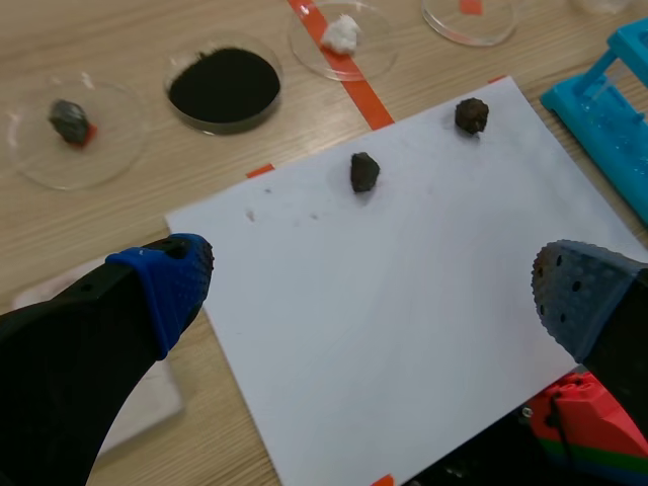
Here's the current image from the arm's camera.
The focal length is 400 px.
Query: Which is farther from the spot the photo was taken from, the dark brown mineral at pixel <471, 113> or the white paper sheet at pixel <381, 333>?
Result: dark brown mineral
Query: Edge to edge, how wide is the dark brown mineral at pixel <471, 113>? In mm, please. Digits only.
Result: 23
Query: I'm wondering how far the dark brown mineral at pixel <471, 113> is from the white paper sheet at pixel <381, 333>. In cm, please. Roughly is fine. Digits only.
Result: 18
